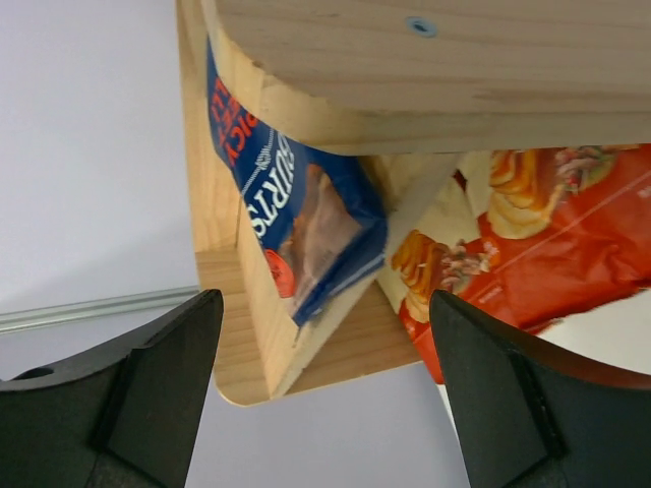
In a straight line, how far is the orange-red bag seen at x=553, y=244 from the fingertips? 20 cm
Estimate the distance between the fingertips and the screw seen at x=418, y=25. 9 cm
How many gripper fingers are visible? Two gripper fingers are visible.
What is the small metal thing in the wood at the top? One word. Screw
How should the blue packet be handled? Grip it gently so the contents aren't crushed and the packet doesn't burst.
